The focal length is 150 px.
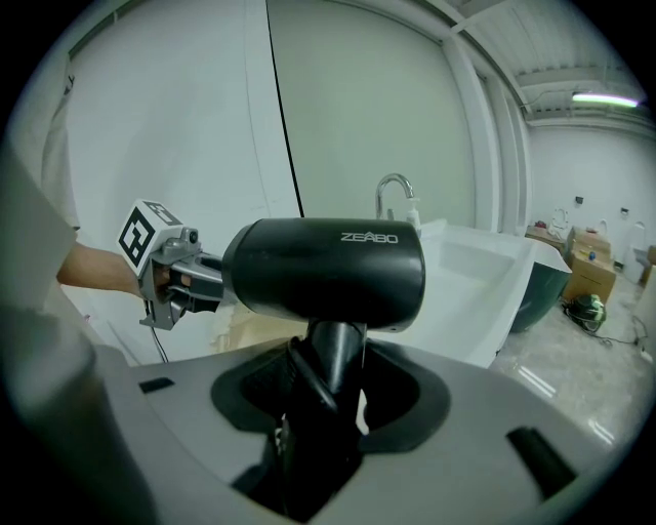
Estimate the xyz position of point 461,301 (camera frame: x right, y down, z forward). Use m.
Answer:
(0.426, 0.128, 0.407)

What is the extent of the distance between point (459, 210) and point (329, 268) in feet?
4.714

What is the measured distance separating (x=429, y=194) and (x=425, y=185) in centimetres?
6.9

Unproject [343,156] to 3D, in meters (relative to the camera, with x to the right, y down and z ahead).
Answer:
(0.060, -0.474, 0.610)

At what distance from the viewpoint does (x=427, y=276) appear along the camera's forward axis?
58.1 centimetres

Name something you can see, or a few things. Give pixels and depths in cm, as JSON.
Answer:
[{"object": "black hair dryer", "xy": [325, 273], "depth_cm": 9.1}]

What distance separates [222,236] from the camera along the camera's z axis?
437 millimetres

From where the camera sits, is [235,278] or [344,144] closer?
[235,278]

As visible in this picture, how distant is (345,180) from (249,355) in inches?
28.40

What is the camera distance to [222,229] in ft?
1.415

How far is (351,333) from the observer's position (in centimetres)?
9.1

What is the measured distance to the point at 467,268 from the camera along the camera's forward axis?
1.613 ft

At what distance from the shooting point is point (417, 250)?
0.089m

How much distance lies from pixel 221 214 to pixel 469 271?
907 millimetres

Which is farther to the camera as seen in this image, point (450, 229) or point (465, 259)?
point (450, 229)

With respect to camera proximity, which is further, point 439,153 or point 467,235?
point 439,153

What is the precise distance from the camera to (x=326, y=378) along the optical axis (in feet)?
0.256

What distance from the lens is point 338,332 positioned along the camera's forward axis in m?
0.090
